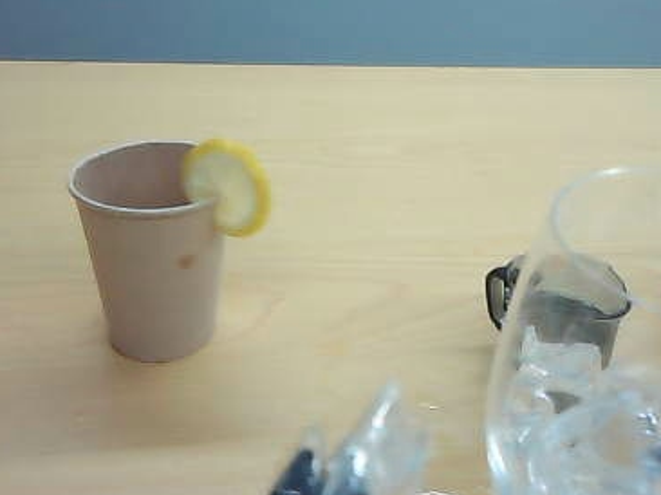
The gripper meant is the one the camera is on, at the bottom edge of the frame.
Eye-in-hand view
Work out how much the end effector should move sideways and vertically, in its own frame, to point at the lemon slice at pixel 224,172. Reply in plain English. Go 0.075 m left and 0.109 m down.
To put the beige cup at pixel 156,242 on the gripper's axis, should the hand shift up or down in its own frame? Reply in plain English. Shift down.
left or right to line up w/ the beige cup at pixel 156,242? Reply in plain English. Left for the beige cup at pixel 156,242.
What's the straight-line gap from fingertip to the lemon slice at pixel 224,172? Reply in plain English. Close to 0.291 m.
